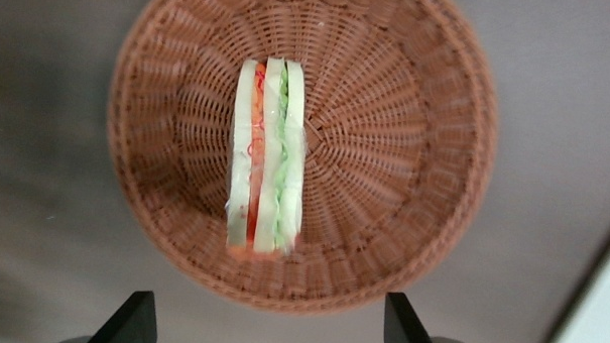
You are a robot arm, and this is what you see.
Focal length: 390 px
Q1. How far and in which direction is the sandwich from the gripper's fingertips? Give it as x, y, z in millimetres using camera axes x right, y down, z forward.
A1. (-11, -62, 97)

